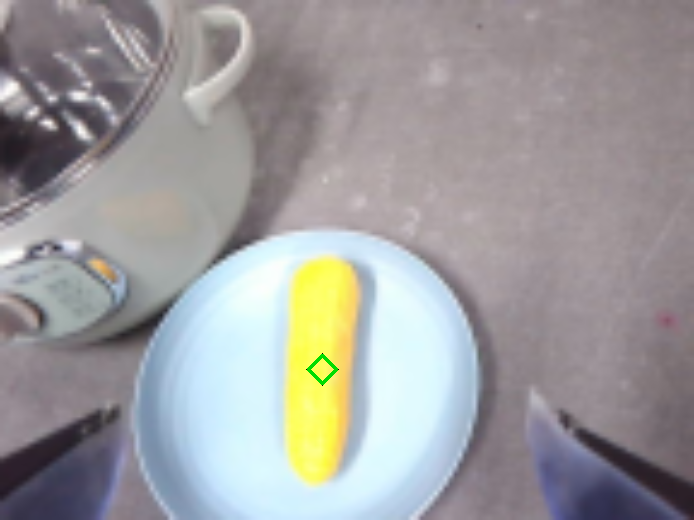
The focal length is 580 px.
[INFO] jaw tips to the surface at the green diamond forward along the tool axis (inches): 6.4
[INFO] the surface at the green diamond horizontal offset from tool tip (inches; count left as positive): 0.2
